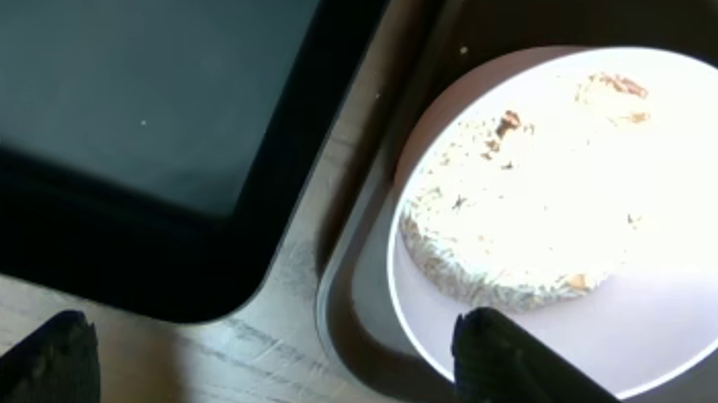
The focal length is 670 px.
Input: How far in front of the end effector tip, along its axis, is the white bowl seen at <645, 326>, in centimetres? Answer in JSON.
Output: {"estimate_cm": 8.9}
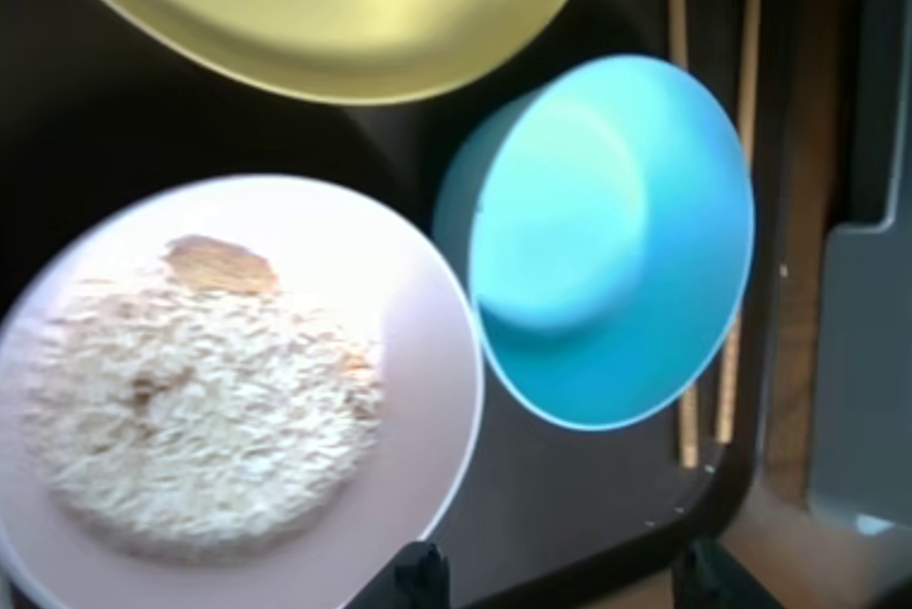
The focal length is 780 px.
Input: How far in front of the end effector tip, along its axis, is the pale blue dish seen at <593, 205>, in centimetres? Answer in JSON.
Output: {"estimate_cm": 21.1}
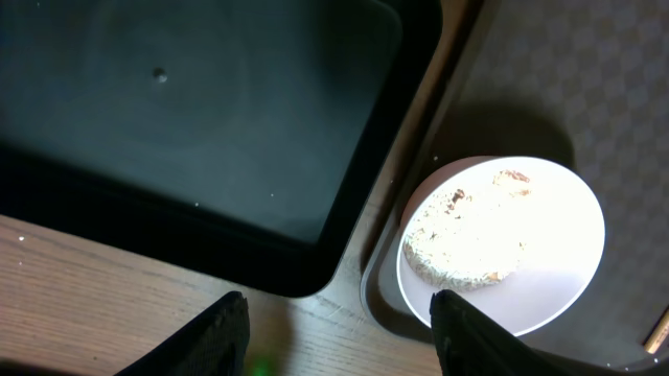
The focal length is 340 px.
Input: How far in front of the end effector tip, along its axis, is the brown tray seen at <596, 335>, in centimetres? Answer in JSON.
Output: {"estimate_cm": 12.6}
